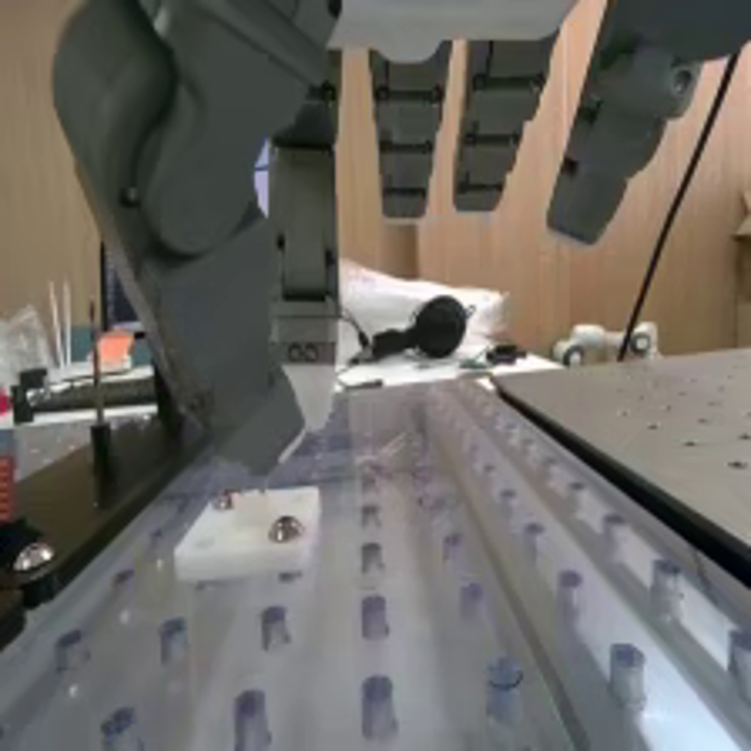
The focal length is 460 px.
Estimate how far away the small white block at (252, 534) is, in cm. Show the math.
Physical size ≈ 4.0 cm
Endpoints: (183, 539), (317, 530)
Size in pixels = √((317 - 183)² + (539 - 530)²) = 134 px
Distance from the camera = focal length · physical size / size in pixels = 460 · 4.0 / 134 = 13.7 cm
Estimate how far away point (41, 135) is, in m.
2.58
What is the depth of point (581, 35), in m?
2.47
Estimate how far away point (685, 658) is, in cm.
9.0
